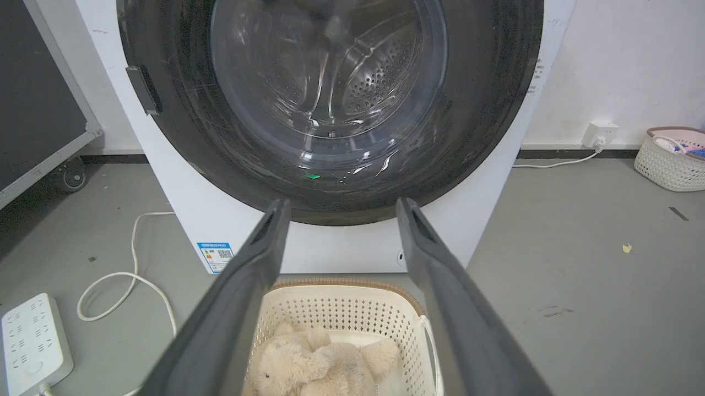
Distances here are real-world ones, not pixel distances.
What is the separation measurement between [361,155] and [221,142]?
8.25 inches

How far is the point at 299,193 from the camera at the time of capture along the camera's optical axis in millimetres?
421

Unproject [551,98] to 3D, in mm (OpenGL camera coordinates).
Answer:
(692, 322, -885)

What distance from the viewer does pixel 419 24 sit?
0.33 m

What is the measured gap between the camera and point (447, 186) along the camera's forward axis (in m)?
0.40

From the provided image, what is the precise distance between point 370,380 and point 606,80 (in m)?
1.15

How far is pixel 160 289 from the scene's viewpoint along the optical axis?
0.63 m

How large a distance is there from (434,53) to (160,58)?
343 mm

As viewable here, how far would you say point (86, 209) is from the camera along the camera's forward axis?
86.3 cm

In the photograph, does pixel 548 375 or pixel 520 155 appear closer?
pixel 548 375

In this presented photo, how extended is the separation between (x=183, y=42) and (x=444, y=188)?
0.40 m

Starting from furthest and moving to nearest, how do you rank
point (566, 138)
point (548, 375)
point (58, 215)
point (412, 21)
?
1. point (566, 138)
2. point (58, 215)
3. point (548, 375)
4. point (412, 21)

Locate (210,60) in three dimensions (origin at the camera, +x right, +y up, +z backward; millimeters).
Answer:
(-180, 172, -345)

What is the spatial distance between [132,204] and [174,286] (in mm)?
432

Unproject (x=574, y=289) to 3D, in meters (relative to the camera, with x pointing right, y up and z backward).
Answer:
(0.533, -0.228, -0.607)

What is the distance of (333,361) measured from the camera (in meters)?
0.37

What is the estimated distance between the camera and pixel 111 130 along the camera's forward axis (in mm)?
988

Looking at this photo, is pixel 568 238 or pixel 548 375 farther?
pixel 568 238

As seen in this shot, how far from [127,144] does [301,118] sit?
99.0 centimetres

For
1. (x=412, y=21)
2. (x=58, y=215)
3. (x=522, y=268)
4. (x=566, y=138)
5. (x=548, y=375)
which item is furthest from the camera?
(x=566, y=138)

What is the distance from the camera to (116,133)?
3.275 feet

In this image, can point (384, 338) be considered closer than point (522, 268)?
Yes

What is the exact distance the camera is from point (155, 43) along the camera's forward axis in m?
0.30
